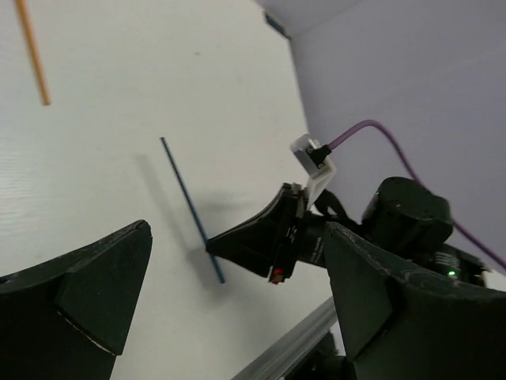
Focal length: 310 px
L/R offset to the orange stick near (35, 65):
left by 198 mm
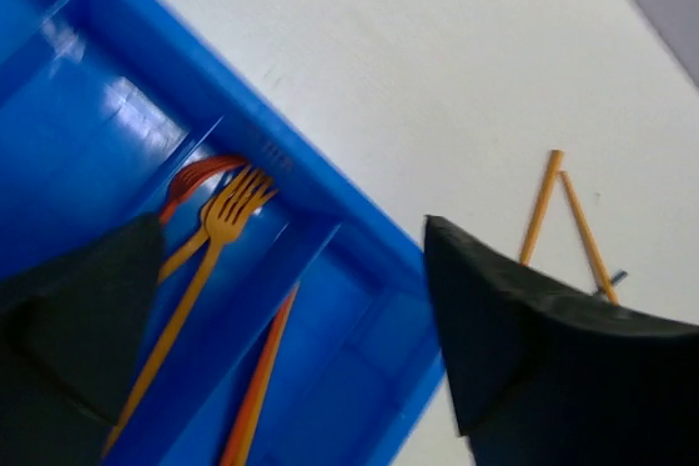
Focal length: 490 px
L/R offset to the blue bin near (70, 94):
left by 122 mm
